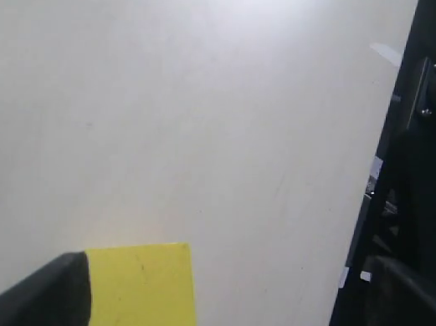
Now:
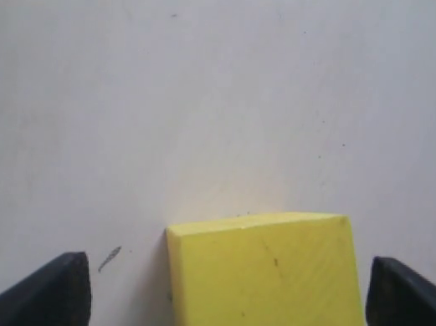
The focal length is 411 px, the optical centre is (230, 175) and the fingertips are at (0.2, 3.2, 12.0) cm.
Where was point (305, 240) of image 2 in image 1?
[161, 255]
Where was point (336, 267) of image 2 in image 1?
[179, 272]
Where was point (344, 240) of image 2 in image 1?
[184, 256]
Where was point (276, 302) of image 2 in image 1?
[141, 291]
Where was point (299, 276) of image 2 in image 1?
[156, 276]
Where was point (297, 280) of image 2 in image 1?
[155, 279]
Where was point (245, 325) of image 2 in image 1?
[121, 305]
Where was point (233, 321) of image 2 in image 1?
[113, 302]
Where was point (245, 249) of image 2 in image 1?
[124, 259]
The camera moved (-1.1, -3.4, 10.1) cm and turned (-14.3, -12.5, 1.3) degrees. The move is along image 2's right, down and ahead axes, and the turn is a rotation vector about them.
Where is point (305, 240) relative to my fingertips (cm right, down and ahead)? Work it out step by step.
Match in image 1: (161, 255)
Lens distortion: small
Corrected for the turn = (161, 255) rotated by (14.3, 12.5, -1.3) degrees = (253, 151)
Shift in y = 151 - 240 = -89 px
Pixels from centre = 151 - 175 = -24 px
Depth = (focal length · move down - pixels from centre · move ahead) / shift = (411 · (-3.4) - (-24) · 10.1) / (-89) = (-1397.4 - (-242.4)) / (-89) = -1155 / (-89) = 13.0 cm
Right of the camera = (x - centre x) · depth / focal length = (305 - 230) · 13.0 / 411 = 2.4 cm
Down from the camera = (y - centre y) · depth / focal length = (240 - 175) · 13.0 / 411 = 2.1 cm
From the fingertips = (right, down, depth) - fingertips = (2.4, 2.1, 13.0) - (0.2, 3.2, 12.0) = (2.2, -1.1, 1.0) cm
Between the fingers? maybe
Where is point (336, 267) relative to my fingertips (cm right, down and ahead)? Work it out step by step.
Match in image 1: (179, 272)
Lens distortion: small
Corrected for the turn = (179, 272) rotated by (14.3, 12.5, -1.3) degrees = (271, 167)
Shift in y = 167 - 267 = -100 px
Pixels from centre = 167 - 175 = -8 px
Depth = (focal length · move down - pixels from centre · move ahead) / shift = (411 · (-3.4) - (-8) · 10.1) / (-100) = (-1397.4 - (-80.8)) / (-100) = -1316.6 / (-100) = 13.2 cm
Right of the camera = (x - centre x) · depth / focal length = (336 - 230) · 13.2 / 411 = 3.4 cm
Down from the camera = (y - centre y) · depth / focal length = (267 - 175) · 13.2 / 411 = 3.0 cm
From the fingertips = (right, down, depth) - fingertips = (3.4, 3.0, 13.2) - (0.2, 3.2, 12.0) = (3.2, -0.2, 1.2) cm
Between the fingers? maybe
